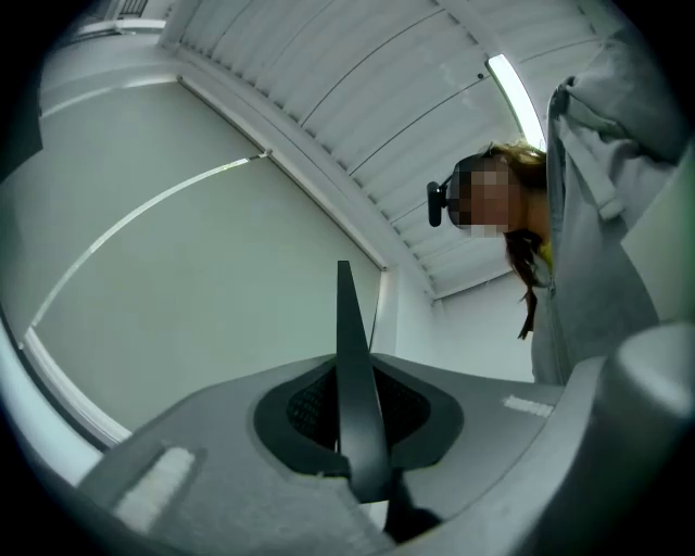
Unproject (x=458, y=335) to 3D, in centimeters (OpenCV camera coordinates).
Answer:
(144.7, 79.2, 187.0)

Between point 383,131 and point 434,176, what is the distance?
0.669 metres

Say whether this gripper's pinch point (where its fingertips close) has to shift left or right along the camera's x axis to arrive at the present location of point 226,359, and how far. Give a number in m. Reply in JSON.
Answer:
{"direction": "left", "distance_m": 0.556}

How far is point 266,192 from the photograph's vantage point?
1114 mm

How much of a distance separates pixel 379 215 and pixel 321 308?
1239mm

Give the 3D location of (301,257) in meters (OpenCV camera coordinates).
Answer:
(-0.343, -0.125, 1.140)

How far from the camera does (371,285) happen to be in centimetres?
168.7

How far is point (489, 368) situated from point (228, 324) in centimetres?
241.0

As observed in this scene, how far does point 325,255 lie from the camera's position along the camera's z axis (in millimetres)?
1338

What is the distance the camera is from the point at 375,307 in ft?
5.169

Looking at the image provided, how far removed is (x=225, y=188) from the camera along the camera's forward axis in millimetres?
857

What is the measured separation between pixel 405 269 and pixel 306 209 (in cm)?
134.3

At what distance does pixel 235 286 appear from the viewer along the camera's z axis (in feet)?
2.430

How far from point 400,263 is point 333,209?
99.8 centimetres

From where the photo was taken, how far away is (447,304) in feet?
7.425

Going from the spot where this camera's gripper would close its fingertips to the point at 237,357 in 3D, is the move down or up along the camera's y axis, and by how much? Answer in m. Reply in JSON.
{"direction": "down", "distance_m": 0.326}

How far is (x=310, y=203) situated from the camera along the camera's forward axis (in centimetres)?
145.5

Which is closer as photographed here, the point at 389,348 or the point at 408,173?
the point at 389,348

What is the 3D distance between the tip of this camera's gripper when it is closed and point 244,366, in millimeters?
808

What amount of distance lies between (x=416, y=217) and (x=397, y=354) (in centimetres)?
148.0

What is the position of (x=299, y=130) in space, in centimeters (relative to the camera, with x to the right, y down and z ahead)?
(-49.7, -143.4, 127.7)

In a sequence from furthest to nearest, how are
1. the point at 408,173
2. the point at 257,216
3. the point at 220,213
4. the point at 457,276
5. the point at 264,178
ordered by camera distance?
the point at 457,276
the point at 408,173
the point at 264,178
the point at 257,216
the point at 220,213

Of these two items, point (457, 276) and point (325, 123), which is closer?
point (325, 123)

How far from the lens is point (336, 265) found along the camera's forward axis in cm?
138.7

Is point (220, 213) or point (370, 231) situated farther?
point (370, 231)

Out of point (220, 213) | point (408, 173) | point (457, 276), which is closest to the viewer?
point (220, 213)

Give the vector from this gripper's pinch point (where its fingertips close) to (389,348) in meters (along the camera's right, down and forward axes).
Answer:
(0.308, 0.524, 1.109)
